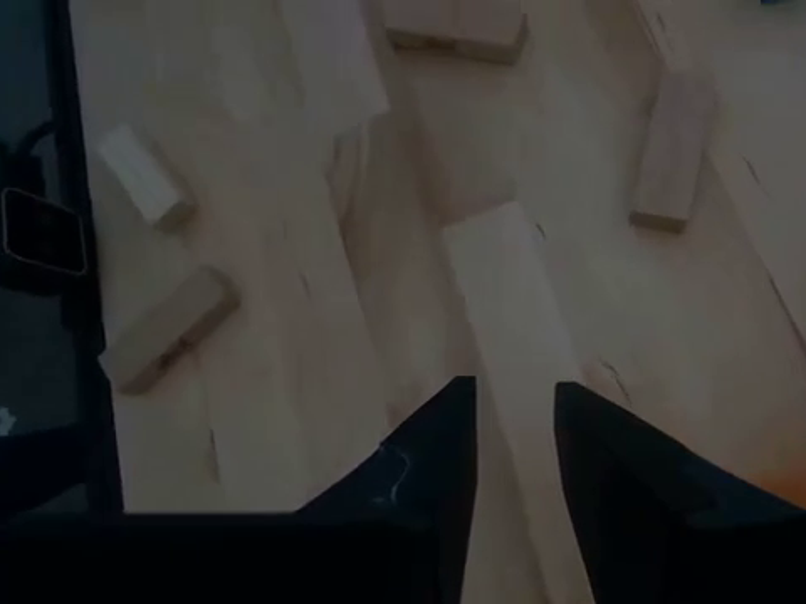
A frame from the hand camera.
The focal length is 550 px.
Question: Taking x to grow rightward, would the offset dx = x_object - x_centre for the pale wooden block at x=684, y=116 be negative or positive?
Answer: Positive

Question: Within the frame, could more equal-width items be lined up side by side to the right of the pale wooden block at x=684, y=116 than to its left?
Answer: No

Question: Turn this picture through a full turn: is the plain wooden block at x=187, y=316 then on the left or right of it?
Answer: Left

